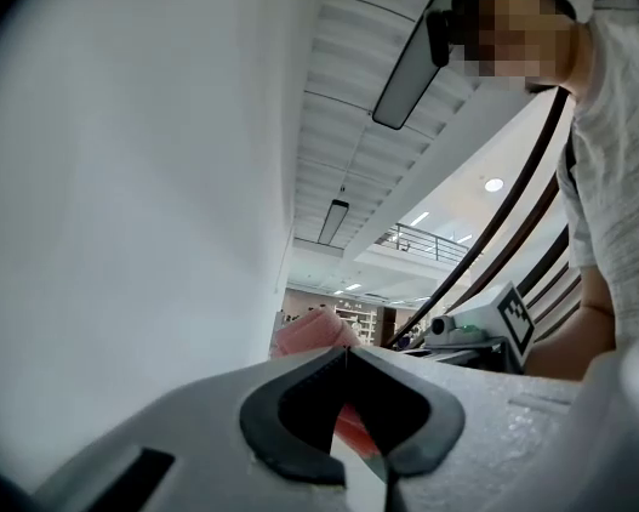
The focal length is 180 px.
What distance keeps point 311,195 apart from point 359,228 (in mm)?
1093

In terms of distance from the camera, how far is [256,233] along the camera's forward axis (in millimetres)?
1149

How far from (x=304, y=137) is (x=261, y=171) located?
991mm

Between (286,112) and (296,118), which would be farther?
(296,118)

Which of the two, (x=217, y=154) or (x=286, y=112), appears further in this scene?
(x=286, y=112)

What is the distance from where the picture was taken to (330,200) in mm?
2531

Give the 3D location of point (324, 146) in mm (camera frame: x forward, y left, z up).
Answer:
(1652, -24, 1080)

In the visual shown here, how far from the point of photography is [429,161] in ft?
4.578

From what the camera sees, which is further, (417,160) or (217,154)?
(417,160)

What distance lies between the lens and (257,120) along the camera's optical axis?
62.0cm

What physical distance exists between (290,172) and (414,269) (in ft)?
13.016

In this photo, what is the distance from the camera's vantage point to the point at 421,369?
0.066 meters

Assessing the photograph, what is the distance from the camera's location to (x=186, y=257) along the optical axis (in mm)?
456

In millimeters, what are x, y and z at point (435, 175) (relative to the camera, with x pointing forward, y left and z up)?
(1412, -1061, 767)

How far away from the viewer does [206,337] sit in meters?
0.664

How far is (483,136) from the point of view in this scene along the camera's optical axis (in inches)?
33.80

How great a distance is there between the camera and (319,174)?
2.056 metres

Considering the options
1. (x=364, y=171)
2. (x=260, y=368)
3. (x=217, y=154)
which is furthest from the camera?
(x=364, y=171)

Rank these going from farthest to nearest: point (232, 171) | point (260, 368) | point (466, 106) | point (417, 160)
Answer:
point (417, 160) → point (466, 106) → point (232, 171) → point (260, 368)

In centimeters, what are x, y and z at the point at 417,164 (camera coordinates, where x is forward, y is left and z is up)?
(153.6, -94.5, 92.1)

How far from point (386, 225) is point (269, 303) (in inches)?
77.35

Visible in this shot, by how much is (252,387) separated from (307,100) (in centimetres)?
173.8

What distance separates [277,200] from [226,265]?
874 mm
